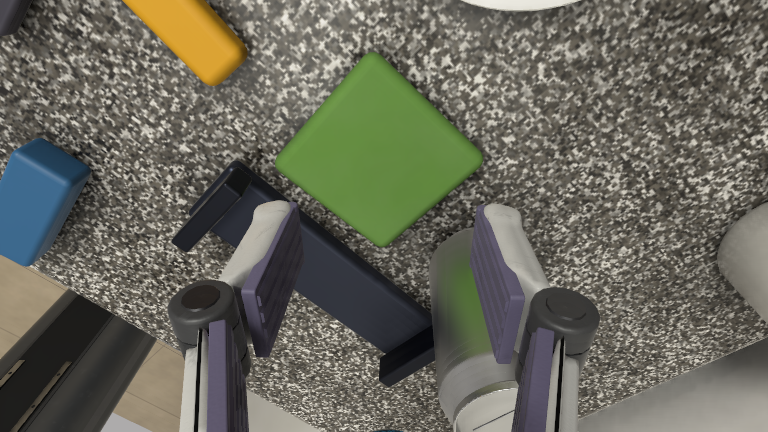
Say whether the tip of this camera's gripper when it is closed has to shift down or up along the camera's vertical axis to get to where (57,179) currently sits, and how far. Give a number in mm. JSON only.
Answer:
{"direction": "up", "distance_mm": 33}

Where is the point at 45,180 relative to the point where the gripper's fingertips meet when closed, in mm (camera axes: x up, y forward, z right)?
(32, 111, -194)

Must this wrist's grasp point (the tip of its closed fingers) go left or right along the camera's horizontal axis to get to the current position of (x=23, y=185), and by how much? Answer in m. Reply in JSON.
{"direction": "left", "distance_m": 0.209}

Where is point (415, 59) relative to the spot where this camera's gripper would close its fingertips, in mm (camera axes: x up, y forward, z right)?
(94, 91, 16)

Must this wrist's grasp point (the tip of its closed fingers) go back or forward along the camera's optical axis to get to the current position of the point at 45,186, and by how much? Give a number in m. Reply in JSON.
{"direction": "forward", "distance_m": 0.113}

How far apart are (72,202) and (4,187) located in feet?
0.109

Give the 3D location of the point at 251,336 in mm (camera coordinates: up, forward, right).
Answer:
(-31, 112, -34)

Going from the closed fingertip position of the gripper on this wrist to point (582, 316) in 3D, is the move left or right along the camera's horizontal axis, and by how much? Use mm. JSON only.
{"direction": "right", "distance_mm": 43}

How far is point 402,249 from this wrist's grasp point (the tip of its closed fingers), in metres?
0.159

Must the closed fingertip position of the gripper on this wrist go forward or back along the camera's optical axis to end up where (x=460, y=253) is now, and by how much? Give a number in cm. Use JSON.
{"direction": "forward", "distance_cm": 11.8}

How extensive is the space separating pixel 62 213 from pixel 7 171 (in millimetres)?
36

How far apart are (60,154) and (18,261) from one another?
0.084m

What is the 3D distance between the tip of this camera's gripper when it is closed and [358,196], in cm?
12.5

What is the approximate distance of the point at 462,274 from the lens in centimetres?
23.9

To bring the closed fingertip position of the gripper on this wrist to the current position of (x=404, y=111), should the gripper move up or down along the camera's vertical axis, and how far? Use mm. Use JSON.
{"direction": "up", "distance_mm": 68}

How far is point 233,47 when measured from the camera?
0.211m

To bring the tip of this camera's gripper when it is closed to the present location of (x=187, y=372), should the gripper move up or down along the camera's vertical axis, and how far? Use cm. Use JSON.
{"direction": "down", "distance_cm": 2.1}

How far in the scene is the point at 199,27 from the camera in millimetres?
205

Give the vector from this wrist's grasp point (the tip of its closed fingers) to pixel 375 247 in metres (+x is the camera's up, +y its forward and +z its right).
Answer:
(-0.009, 0.158, -0.006)

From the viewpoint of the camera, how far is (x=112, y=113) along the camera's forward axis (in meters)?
0.249
